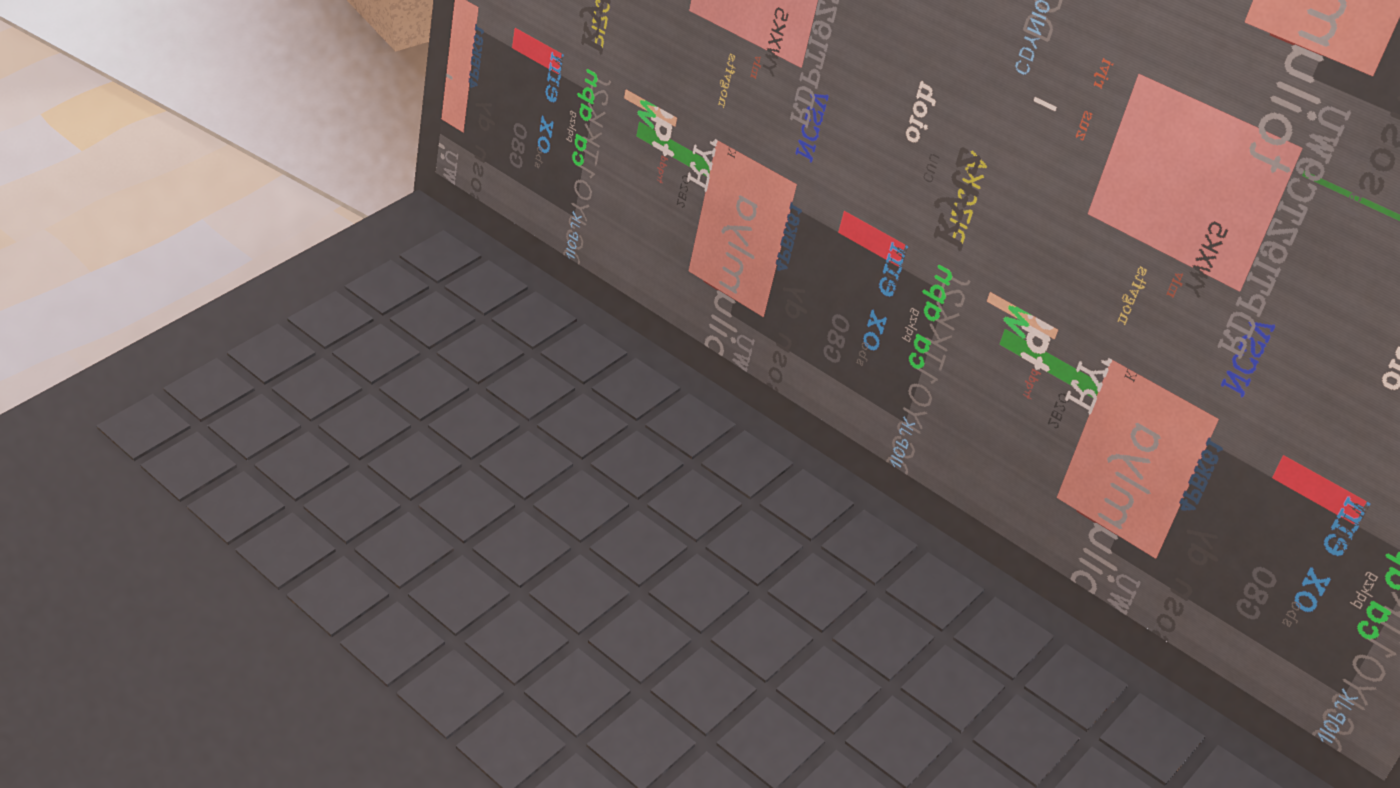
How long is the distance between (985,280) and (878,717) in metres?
0.097

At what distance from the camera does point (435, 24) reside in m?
0.444

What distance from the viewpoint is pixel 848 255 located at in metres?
0.373

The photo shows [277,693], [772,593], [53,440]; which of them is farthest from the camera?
[53,440]

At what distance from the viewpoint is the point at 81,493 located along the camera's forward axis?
0.380m

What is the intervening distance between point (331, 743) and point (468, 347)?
12.3 centimetres

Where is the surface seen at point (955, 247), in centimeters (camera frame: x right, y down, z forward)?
(5.6, -3.2, 35.3)

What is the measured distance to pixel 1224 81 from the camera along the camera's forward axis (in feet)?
0.989

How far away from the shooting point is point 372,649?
349mm

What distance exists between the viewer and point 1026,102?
0.330m

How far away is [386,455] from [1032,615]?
6.19 inches

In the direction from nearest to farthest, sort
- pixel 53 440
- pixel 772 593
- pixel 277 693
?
pixel 277 693, pixel 772 593, pixel 53 440

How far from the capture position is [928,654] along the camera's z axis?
1.163ft

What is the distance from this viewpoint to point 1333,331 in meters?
0.303

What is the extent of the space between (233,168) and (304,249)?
48 millimetres

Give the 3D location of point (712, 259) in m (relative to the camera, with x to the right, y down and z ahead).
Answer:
(0.003, -0.033, 0.402)

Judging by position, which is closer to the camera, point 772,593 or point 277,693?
point 277,693

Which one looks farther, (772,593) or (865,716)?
(772,593)

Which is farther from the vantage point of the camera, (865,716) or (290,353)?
(290,353)

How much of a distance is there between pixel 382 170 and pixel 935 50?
0.707 feet

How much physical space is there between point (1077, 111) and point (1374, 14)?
6.1 centimetres

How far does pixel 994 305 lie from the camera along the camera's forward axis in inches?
13.81

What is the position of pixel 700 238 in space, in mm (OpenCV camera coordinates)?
(0, -39, 402)
